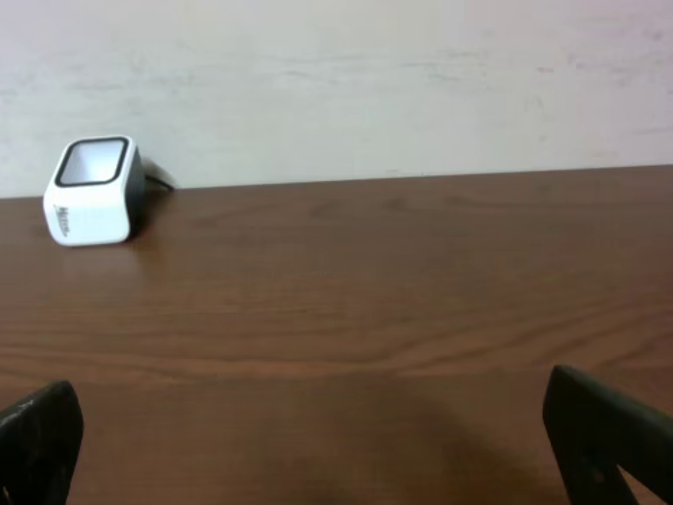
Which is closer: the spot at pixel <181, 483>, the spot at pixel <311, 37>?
the spot at pixel <181, 483>
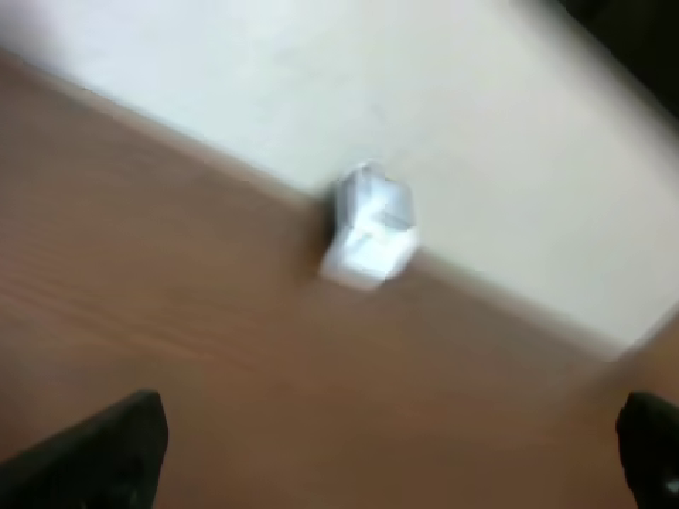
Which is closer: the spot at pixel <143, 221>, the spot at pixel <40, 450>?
the spot at pixel <40, 450>
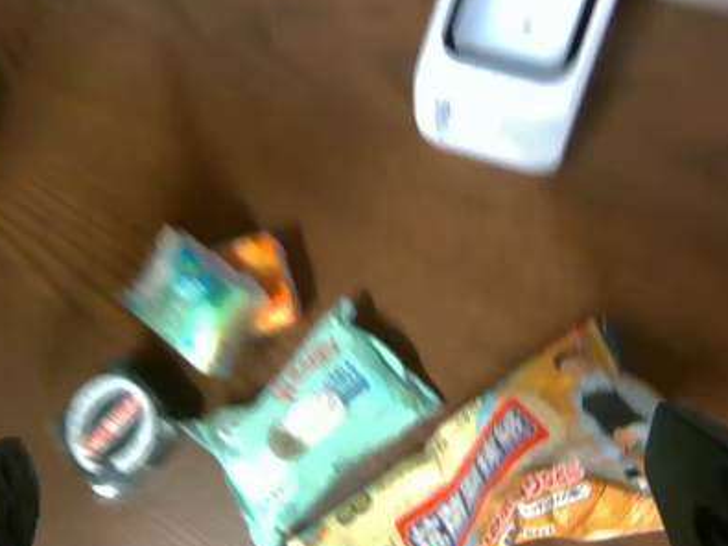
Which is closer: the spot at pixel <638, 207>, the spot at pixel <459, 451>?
the spot at pixel <459, 451>
